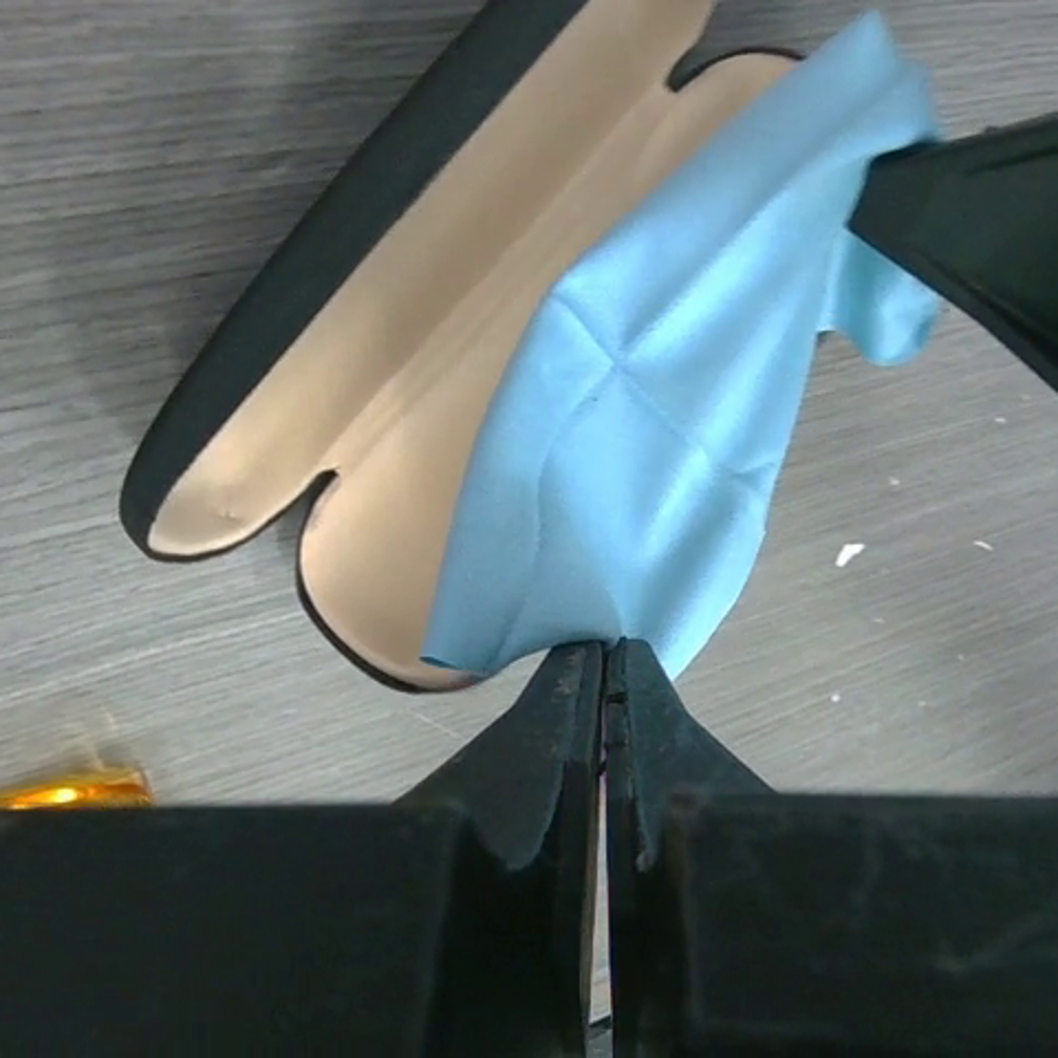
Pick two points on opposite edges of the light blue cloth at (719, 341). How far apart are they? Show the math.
Real size ≈ 12.0 cm
Edge pixels: (480, 671), (918, 68)
Size in pixels = sqrt((918 - 480)^2 + (671 - 68)^2) = 745 px
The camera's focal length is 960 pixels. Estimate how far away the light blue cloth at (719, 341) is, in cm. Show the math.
Depth = focal length * real size / size in pixels = 960 * 12.0 / 745 = 15.5 cm
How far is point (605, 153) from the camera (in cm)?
20.6
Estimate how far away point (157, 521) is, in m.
0.16
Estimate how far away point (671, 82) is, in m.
0.20
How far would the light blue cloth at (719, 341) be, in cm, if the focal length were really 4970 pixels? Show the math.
Depth = focal length * real size / size in pixels = 4970 * 12.0 / 745 = 80.1 cm
